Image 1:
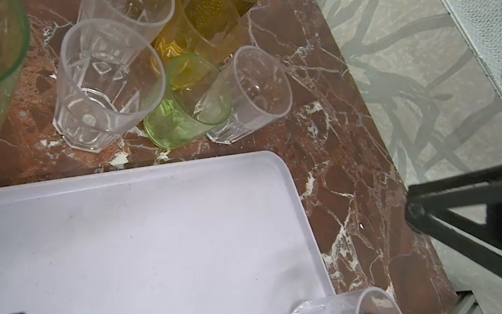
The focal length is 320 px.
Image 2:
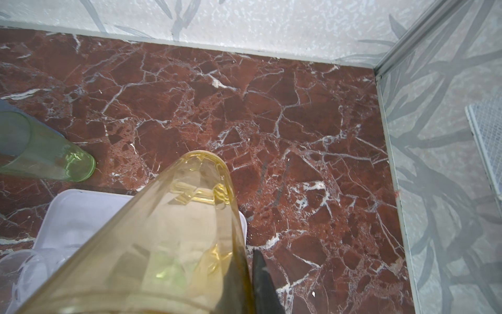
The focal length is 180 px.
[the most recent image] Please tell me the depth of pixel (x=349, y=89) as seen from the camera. around 18.9 inches
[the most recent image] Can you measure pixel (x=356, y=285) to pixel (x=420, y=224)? around 8.1 inches
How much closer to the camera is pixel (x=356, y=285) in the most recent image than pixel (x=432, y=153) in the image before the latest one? 14.5 inches
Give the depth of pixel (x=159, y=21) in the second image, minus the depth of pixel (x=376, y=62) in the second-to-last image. -11.5 inches
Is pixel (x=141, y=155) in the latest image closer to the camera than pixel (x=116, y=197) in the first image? no
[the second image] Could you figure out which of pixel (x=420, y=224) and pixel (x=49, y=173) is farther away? pixel (x=420, y=224)
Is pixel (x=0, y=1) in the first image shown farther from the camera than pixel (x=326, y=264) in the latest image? no
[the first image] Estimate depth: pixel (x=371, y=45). around 30.0 inches
